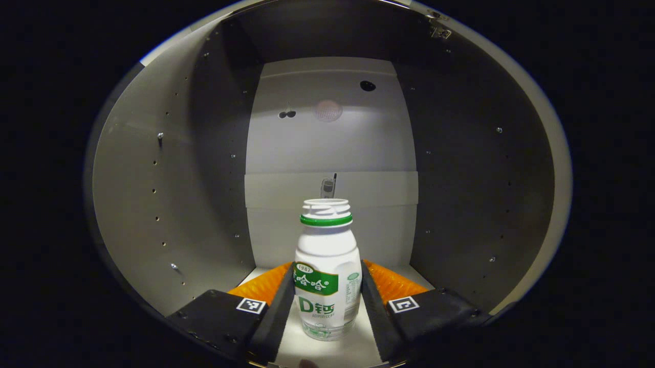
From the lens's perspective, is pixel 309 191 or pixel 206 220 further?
pixel 309 191

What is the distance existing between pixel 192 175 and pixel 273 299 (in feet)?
0.609

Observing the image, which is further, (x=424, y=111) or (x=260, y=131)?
(x=260, y=131)

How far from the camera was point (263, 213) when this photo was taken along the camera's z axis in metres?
0.293

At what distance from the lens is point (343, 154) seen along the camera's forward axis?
298 millimetres

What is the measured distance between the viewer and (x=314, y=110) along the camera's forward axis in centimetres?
30.0

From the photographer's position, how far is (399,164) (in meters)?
0.296

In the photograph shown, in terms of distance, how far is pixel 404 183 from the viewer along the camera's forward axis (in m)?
0.287

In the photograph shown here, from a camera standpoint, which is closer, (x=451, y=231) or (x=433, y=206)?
(x=451, y=231)

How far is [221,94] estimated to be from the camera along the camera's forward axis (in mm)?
188

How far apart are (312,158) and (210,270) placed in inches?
10.94

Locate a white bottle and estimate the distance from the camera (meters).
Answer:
(328, 266), 0.099 meters

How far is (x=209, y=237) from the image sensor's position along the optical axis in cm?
18.1

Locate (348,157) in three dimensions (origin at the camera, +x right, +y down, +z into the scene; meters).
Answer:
(0.042, -0.060, 0.298)

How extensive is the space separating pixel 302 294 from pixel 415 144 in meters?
0.338

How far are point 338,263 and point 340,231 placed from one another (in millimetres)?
26

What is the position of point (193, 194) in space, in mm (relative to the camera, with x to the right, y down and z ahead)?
(-170, 13, 159)

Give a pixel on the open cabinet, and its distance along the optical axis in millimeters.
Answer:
[328, 133], 299 millimeters

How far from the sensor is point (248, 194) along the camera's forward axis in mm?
297
